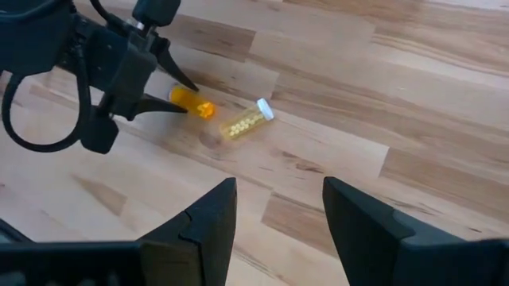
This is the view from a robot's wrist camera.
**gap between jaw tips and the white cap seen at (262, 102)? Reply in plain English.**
19 cm from the fingertips.

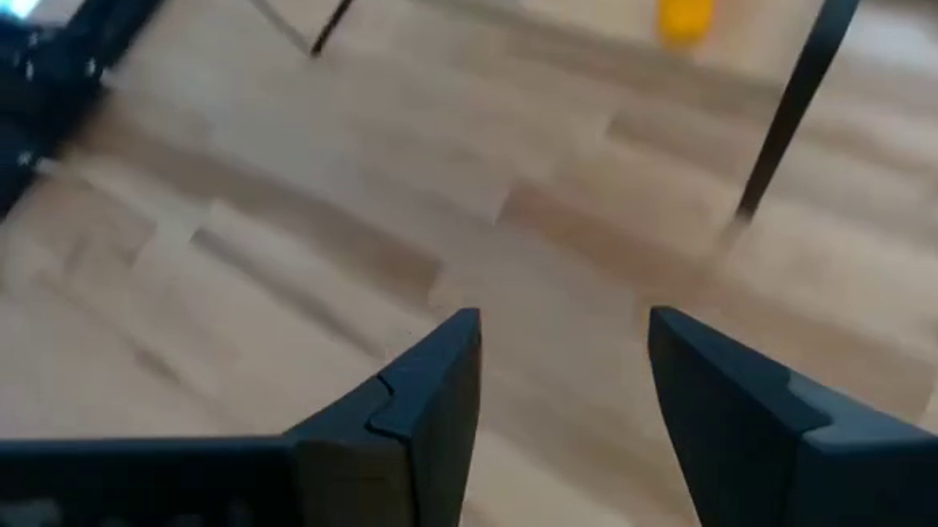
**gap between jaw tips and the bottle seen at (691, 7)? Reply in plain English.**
17 cm from the fingertips.

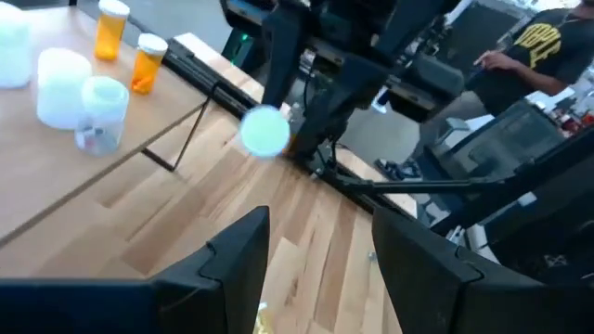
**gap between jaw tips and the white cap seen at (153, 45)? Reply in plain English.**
29 cm from the fingertips.

